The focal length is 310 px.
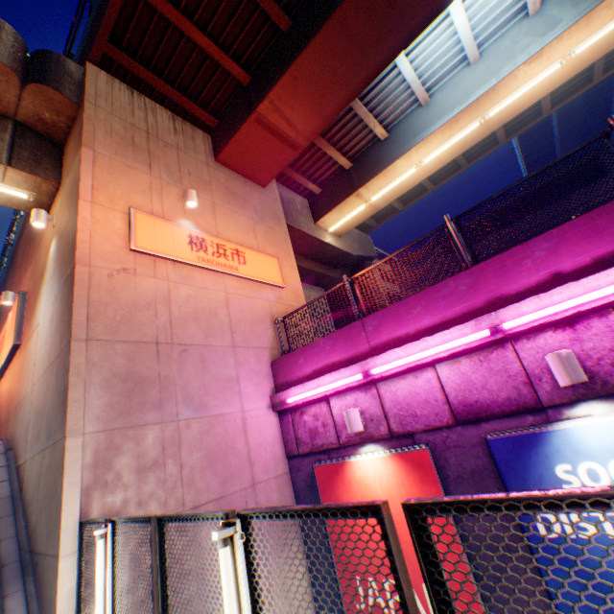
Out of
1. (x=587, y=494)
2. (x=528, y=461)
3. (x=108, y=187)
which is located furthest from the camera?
(x=108, y=187)

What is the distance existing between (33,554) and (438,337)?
7.44 m

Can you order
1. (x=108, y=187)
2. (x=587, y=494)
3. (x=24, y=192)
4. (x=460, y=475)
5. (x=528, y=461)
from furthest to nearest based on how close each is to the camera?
1. (x=24, y=192)
2. (x=108, y=187)
3. (x=460, y=475)
4. (x=528, y=461)
5. (x=587, y=494)

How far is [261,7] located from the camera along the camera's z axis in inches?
304

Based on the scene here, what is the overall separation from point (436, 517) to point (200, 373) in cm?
498

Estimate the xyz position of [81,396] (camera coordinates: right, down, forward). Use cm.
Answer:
(-357, 142, 485)

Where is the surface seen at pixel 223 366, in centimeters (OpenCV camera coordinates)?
(-191, 134, 700)

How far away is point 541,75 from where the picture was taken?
9812 millimetres

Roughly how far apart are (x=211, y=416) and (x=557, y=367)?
231 inches

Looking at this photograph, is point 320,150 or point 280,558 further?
point 320,150

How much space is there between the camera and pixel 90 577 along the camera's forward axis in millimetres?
4113

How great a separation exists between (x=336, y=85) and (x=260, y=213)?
4348 millimetres

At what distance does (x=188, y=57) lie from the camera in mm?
8711

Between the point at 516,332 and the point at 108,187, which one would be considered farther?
the point at 108,187

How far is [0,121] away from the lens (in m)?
7.42

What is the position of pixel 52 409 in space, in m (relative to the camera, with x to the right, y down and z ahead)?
(-4.45, 1.78, 5.36)

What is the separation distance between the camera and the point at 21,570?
4.41 metres

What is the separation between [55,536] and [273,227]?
30.3ft

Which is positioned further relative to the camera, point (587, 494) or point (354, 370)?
point (354, 370)

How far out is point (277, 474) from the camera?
6859mm

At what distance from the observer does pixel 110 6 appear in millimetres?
7234

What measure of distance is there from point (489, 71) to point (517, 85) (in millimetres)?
1038

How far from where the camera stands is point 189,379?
6277 mm
